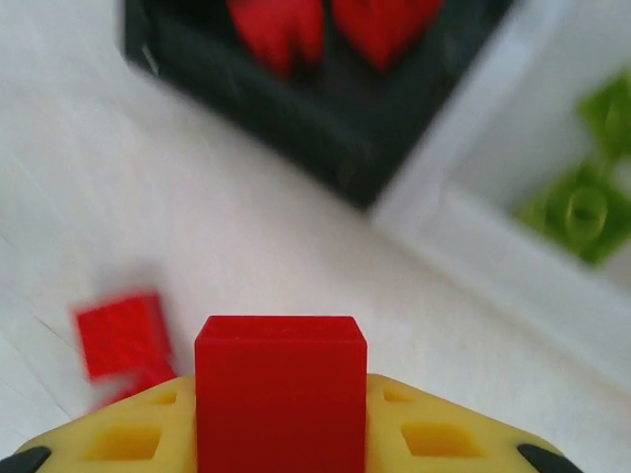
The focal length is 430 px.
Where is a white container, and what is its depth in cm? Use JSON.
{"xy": [499, 248], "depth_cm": 14.0}
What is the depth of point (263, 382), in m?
0.07
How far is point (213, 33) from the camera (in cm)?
16.5
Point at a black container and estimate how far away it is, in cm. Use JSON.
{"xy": [290, 105], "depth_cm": 15.1}
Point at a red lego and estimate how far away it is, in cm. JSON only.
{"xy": [281, 352], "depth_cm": 7.3}
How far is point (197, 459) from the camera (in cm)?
6.7
